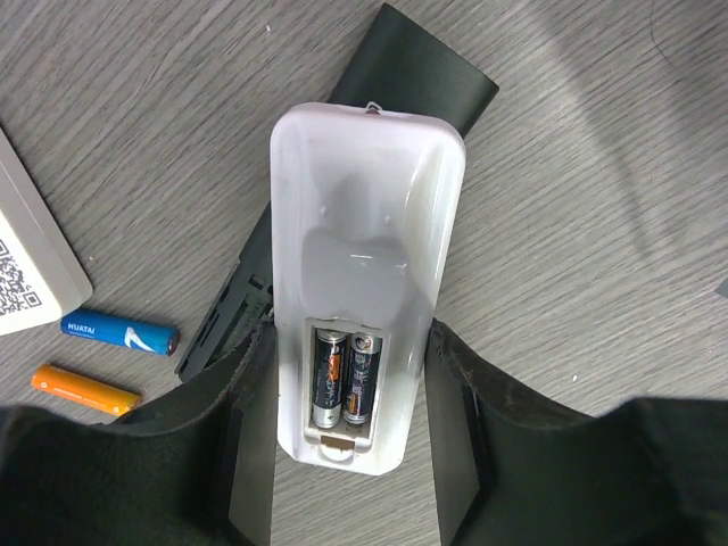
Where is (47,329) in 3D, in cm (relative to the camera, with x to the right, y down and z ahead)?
(-13.1, 2.2, 18.2)

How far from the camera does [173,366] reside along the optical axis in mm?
184

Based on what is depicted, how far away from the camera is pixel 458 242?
153 millimetres

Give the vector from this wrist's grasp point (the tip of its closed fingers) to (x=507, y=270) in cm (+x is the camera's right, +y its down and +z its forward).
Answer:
(5.3, -2.0, 0.6)

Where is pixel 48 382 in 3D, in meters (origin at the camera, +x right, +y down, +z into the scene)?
(-0.130, 0.044, 0.181)

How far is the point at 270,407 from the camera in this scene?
112mm

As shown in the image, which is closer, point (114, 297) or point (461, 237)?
point (461, 237)

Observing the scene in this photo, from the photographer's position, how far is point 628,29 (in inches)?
4.89

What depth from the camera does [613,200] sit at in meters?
0.143

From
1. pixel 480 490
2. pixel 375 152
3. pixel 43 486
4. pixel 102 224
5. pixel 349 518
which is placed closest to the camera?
pixel 43 486

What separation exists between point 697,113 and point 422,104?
0.083 m

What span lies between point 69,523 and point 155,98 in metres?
0.135

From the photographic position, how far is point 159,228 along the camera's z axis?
0.160m

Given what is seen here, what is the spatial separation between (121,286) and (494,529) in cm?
15.5

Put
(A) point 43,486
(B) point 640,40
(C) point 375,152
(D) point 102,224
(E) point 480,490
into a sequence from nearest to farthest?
(A) point 43,486 < (E) point 480,490 < (C) point 375,152 < (B) point 640,40 < (D) point 102,224

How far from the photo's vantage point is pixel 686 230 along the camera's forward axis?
0.145 metres

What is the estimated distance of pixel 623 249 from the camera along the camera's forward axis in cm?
14.9

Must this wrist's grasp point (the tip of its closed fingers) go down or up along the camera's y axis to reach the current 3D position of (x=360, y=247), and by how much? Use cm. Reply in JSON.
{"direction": "up", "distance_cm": 2.5}

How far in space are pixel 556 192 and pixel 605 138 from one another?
2.1cm

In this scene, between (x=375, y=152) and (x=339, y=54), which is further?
(x=339, y=54)

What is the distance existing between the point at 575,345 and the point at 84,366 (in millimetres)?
199

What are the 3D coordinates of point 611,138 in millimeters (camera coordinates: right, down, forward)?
(76, -42, 136)

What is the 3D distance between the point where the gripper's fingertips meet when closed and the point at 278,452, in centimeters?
8.5

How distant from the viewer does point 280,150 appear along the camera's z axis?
0.109 meters

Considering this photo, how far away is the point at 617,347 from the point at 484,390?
0.347 ft

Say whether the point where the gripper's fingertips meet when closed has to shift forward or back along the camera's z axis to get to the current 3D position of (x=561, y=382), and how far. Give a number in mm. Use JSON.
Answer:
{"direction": "forward", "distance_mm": 22}
